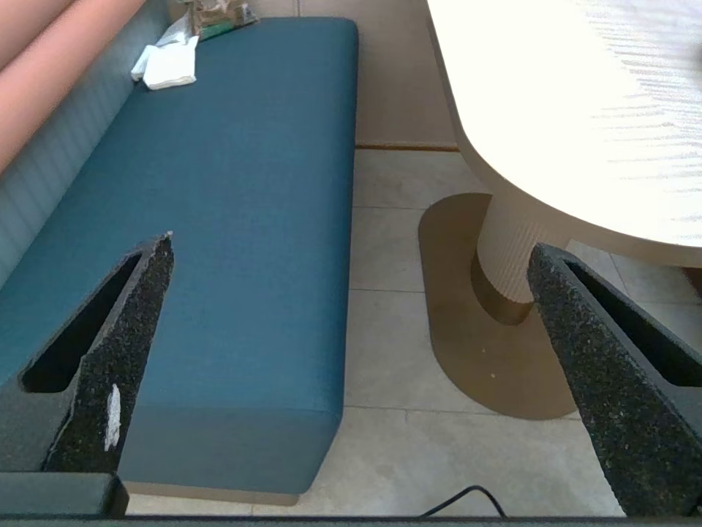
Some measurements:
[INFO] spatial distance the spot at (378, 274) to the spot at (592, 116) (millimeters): 839
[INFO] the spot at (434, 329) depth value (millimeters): 1152
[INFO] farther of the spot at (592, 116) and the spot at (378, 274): spot at (378, 274)
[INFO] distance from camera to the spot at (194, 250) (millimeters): 679
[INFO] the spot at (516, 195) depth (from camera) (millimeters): 383
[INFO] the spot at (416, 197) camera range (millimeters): 1468
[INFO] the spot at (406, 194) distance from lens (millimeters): 1478
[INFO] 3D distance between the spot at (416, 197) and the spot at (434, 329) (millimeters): 475
